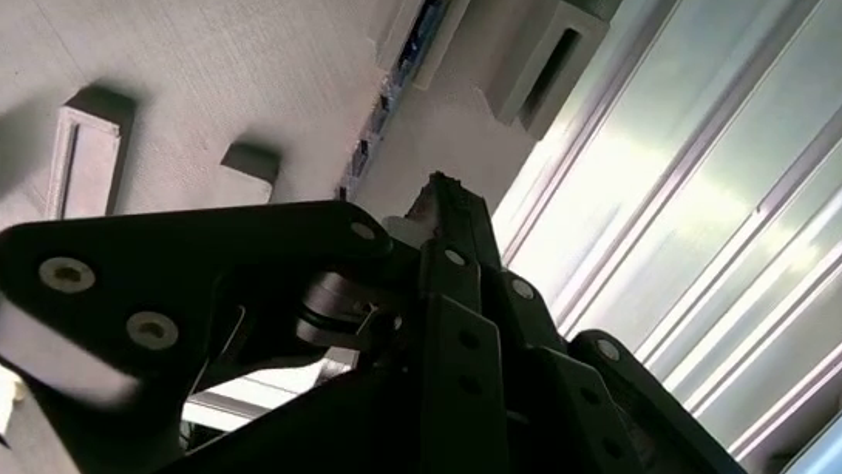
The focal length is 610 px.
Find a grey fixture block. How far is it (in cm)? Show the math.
Location: (556, 39)
Edge pixels: (505, 122), (575, 6)
Apparent span = sqrt((575 - 505)^2 + (122 - 6)^2) = 135 px
Actual span ≈ 3.4 cm
Depth = focal length * actual span / apparent span = 610 * 3.4 / 135 = 15.4 cm
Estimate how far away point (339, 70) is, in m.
0.183
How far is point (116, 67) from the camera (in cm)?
18.1
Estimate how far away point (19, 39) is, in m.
0.176
